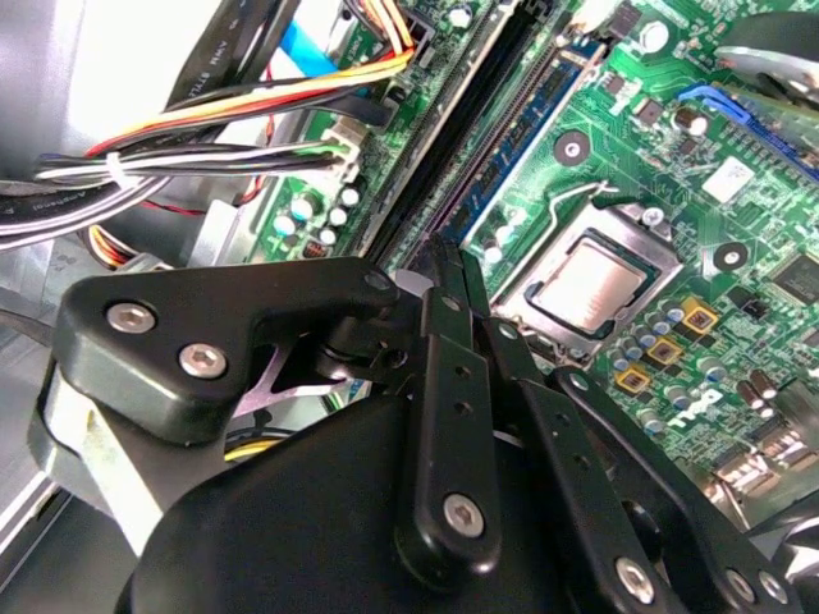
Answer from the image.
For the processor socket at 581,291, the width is 6cm.
